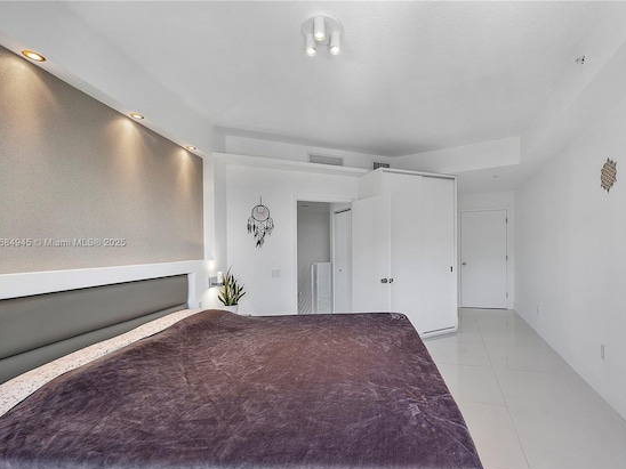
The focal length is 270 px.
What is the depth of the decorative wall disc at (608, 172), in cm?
214.3
